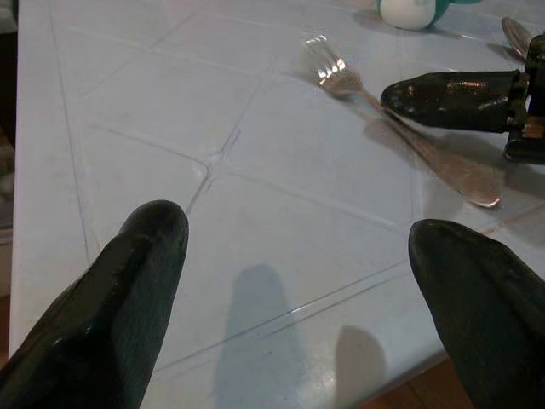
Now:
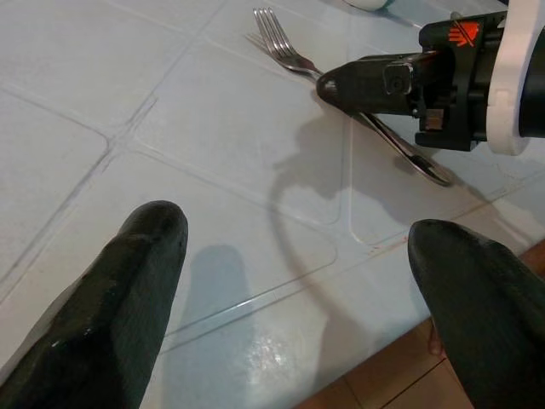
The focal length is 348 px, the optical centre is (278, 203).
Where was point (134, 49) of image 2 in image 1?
[216, 93]
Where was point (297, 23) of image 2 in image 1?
[350, 51]
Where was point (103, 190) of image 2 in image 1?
[209, 207]
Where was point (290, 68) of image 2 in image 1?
[350, 92]
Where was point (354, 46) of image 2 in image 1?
[406, 64]
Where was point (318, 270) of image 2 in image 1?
[400, 264]
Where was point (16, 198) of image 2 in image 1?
hidden
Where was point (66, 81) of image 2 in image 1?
[169, 124]
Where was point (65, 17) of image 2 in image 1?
[160, 75]
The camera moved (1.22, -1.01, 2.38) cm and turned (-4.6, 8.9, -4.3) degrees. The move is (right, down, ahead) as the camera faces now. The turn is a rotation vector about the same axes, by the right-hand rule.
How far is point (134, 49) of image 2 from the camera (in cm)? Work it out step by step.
Match in image 1: (216, 93)
Lens distortion: small
With the camera's turn undone = (216, 93) rotated by (4.6, -8.9, 4.3) degrees = (166, 49)
Shift in x = 166 - 134 = 32 px
Pixels from centre = 166 - 278 = -112 px
Depth = (focal length × move right - pixels from centre × move ahead) / shift = (348 × 1.22 - (-112) × 2.38) / 32 = (424.56 - (-266.56)) / 32 = 691.12 / 32 = 21.6 cm
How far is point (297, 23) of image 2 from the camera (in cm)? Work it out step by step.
Match in image 1: (350, 51)
Lens distortion: small
With the camera's turn undone = (350, 51) rotated by (4.6, -8.9, 4.3) degrees = (309, 24)
Shift in x = 309 - 297 = 12 px
Pixels from centre = 309 - 278 = 31 px
Depth = (focal length × move right - pixels from centre × move ahead) / shift = (348 × 1.22 - 31 × 2.38) / 12 = (424.56 - 73.78) / 12 = 350.78 / 12 = 29.2 cm
